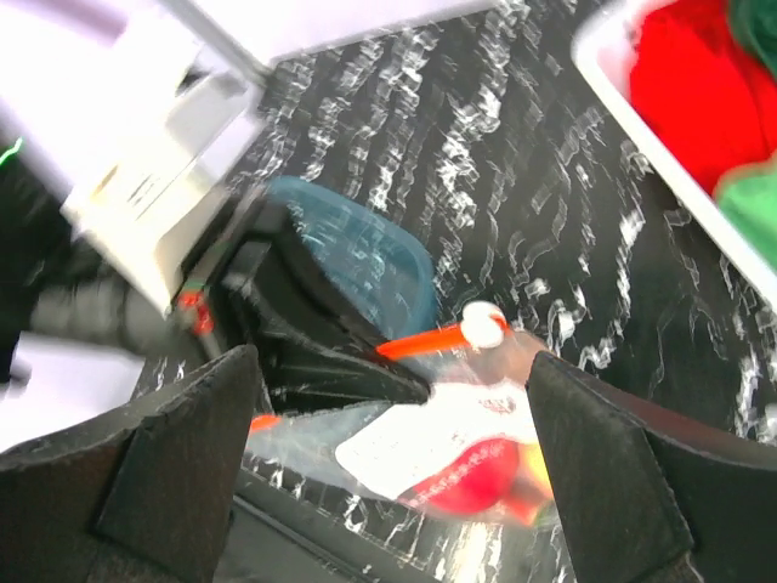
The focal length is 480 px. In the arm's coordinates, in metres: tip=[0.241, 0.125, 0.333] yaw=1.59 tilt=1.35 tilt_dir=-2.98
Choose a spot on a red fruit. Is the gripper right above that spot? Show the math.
Red fruit: pixel (478, 479)
Where the gripper would land: (511, 417)
Offset right in the image ≈ -0.032 m
Offset up in the image ≈ -0.025 m
Image right, in the arm's axes = (cos(yaw), sin(yaw)) = (cos(1.59), sin(1.59)) = (-0.019, 1.000)
Image up, in the arm's axes = (-sin(yaw), cos(yaw)) = (-1.000, -0.019)
Move = offset right * image right + offset up * image up = -0.032 * (-0.019, 1.000) + (-0.025) * (-1.000, -0.019) = (0.026, -0.032) m
Target = tip + move = (0.241, 0.125) + (0.026, -0.032) = (0.267, 0.093) m
Length of the move = sqrt(0.026^2 + (-0.032)^2) = 0.041 m
Lined up (within 0.02 m)? 0.041 >= 0.02, so no
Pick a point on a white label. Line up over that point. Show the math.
White label: pixel (410, 442)
Where the gripper would land: (511, 417)
Offset right in the image ≈ -0.060 m
Offset up in the image ≈ -0.006 m
Image right, in the arm's axes = (cos(yaw), sin(yaw)) = (cos(1.59), sin(1.59)) = (-0.019, 1.000)
Image up, in the arm's axes = (-sin(yaw), cos(yaw)) = (-1.000, -0.019)
Move = offset right * image right + offset up * image up = -0.060 * (-0.019, 1.000) + (-0.006) * (-1.000, -0.019) = (0.007, -0.060) m
Target = tip + move = (0.241, 0.125) + (0.007, -0.060) = (0.248, 0.065) m
Length of the move = sqrt(0.007^2 + (-0.060)^2) = 0.060 m
Lined up before the move (within 0.02 m)? 0.060 >= 0.02, so no
